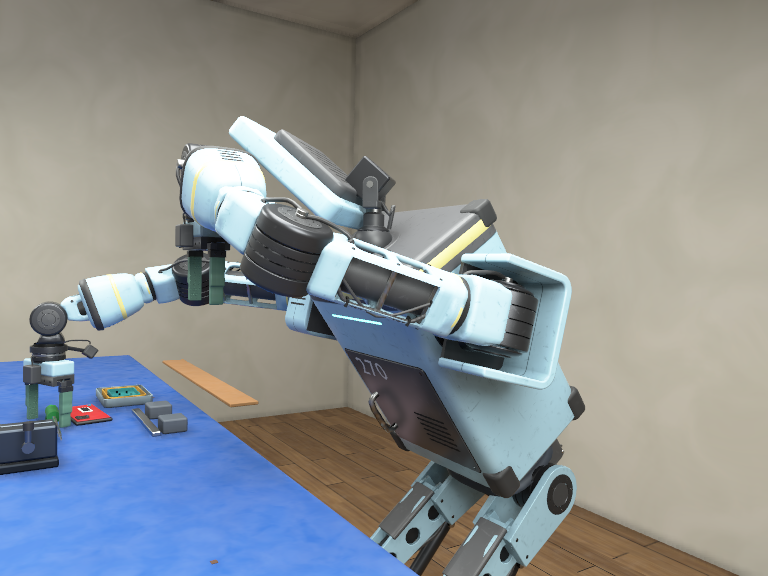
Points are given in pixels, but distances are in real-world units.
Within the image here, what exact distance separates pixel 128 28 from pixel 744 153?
342.2 cm

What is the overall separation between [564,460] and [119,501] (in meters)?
2.40

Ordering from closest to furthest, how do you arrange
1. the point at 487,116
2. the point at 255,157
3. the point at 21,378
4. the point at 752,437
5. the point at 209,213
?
the point at 209,213, the point at 255,157, the point at 21,378, the point at 752,437, the point at 487,116

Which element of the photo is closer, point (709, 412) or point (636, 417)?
point (709, 412)

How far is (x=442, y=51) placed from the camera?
11.950ft

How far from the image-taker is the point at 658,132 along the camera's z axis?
8.024 feet

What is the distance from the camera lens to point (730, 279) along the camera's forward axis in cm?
220.4

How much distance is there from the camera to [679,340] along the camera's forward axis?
2.37 m

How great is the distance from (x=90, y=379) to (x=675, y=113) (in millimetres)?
2315

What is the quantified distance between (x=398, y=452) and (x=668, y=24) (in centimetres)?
253.6

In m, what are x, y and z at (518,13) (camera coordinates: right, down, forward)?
(0.696, -1.421, 3.108)

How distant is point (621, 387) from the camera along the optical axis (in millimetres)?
2590

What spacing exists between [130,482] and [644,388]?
2152 millimetres

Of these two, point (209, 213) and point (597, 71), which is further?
point (597, 71)

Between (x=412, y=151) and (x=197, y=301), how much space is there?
2.78m

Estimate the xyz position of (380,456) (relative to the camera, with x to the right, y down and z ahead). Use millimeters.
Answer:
(-20, 964, 3437)

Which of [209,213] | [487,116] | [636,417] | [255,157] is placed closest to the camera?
[209,213]

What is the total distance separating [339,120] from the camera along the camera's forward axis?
4.48m

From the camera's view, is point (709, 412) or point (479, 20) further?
point (479, 20)

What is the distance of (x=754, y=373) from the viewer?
6.999 ft

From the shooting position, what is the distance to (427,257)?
0.92 meters

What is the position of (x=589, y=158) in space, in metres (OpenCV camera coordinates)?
(0.935, -0.589, 2.732)

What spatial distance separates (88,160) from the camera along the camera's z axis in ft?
11.78
